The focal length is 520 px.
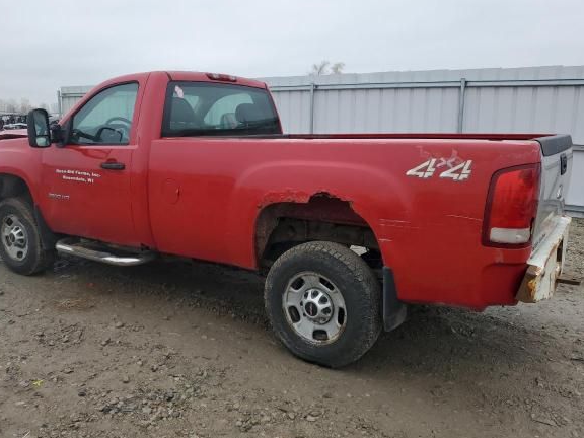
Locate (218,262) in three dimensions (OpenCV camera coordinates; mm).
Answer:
(-561, 328, 3944)

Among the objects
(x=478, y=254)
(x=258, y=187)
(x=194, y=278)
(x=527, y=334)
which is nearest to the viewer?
(x=478, y=254)

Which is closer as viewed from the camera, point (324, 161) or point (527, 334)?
point (324, 161)

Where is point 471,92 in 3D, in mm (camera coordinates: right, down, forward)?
(3249, -2281, 9435)

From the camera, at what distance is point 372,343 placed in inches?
129

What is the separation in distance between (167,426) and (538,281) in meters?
2.14

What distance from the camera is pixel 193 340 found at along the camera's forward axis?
3.89m

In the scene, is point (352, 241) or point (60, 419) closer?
point (60, 419)

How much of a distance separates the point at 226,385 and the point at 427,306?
6.83 feet

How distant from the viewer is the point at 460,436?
2776mm

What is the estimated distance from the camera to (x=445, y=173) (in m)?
2.80

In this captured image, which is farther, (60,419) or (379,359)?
(379,359)

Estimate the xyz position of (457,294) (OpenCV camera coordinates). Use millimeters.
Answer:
(928, 423, 2926)

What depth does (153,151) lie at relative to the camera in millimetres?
4039

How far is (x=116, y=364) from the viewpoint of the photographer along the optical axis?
348 centimetres

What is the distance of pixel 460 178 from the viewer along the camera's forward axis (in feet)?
9.06

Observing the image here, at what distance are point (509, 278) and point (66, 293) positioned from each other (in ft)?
12.9

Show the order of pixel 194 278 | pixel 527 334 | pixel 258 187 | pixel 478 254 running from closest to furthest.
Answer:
pixel 478 254 < pixel 258 187 < pixel 527 334 < pixel 194 278

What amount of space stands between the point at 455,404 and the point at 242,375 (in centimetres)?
132

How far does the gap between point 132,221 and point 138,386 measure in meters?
1.50

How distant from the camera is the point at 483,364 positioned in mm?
3600

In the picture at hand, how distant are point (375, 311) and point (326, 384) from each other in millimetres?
560

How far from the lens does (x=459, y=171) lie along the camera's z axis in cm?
276
